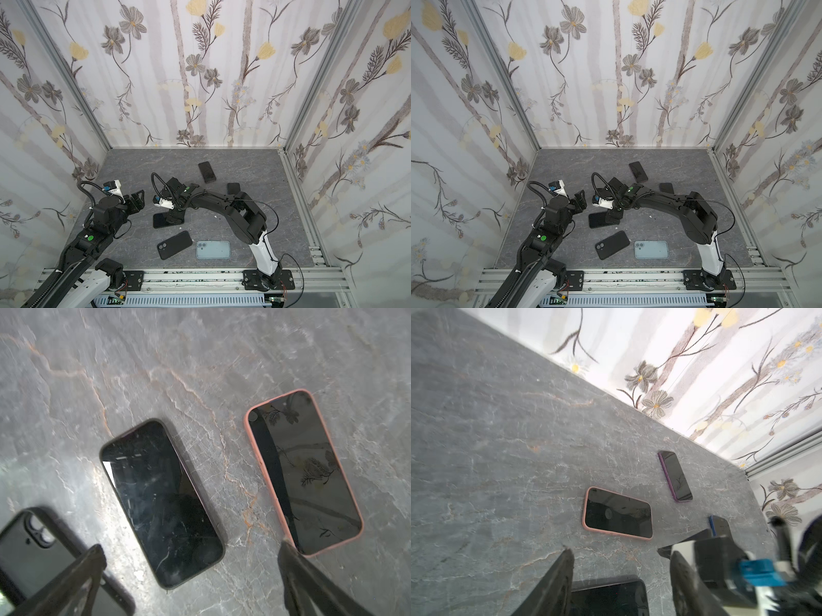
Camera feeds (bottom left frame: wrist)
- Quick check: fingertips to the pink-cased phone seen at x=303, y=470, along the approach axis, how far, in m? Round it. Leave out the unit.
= 0.09
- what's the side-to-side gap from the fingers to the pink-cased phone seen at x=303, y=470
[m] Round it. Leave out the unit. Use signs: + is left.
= -0.12
